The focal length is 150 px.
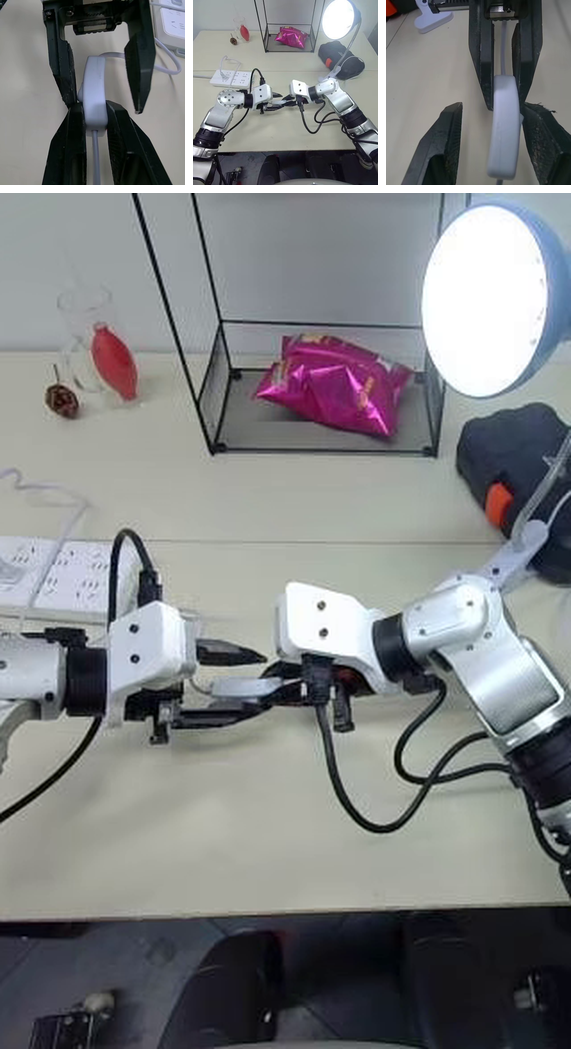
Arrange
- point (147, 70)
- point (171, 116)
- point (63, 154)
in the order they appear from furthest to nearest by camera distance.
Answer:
point (171, 116)
point (147, 70)
point (63, 154)

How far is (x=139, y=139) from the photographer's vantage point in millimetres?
66

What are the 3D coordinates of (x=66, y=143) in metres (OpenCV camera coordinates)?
(-0.011, 0.021, 0.063)

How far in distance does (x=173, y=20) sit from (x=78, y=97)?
0.269 meters

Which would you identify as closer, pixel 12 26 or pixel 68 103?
pixel 68 103

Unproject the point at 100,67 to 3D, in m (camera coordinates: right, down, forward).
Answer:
(0.005, -0.016, 0.100)

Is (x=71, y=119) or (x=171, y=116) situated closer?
(x=71, y=119)

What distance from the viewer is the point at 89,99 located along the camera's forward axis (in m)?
0.089

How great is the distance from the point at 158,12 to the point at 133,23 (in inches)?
9.16

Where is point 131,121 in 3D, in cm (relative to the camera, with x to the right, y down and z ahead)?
(1.8, 1.4, 7.3)

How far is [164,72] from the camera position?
238 millimetres

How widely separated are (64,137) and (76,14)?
96 millimetres

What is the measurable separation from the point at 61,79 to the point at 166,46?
0.230m

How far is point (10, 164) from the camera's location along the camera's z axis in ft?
0.427

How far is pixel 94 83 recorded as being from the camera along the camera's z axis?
0.309ft

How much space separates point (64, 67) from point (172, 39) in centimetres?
22.4

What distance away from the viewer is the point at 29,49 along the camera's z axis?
0.207m

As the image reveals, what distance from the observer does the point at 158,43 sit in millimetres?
265

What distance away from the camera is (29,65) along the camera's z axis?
0.193 metres

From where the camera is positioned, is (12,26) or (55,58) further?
(12,26)

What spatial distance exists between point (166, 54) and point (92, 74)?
211 mm

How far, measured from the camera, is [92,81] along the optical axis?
0.311 feet

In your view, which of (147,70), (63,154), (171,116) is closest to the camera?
(63,154)
